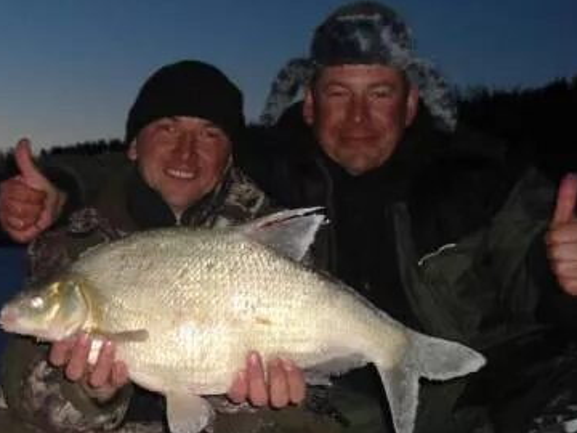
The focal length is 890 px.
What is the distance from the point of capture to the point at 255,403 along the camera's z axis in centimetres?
288

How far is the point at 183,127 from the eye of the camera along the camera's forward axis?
337 centimetres

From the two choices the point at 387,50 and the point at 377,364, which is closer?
the point at 377,364

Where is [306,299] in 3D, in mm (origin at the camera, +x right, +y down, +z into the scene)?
(56, 261, 2839)

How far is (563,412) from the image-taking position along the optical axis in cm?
319

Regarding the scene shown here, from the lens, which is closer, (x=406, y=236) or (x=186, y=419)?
(x=186, y=419)

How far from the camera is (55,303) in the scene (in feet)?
9.03

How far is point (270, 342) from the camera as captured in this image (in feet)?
9.32

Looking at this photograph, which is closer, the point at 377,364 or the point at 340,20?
the point at 377,364

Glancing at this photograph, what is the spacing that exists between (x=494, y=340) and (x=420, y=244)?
19.1 inches

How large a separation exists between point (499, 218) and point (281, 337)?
125 cm

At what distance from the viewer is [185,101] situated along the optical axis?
11.0ft

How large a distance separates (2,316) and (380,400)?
63.8 inches

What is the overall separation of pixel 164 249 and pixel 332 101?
129 centimetres

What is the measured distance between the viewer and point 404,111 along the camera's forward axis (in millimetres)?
3911

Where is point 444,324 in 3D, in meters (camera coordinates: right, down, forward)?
(0.62, 0.44, 3.69)

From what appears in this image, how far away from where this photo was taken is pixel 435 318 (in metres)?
3.69

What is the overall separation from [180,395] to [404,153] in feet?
5.27

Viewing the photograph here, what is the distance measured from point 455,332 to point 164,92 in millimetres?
1513

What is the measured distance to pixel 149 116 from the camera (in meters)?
3.36

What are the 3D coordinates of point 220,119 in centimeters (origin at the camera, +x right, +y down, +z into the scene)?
(-26, -35, 338)
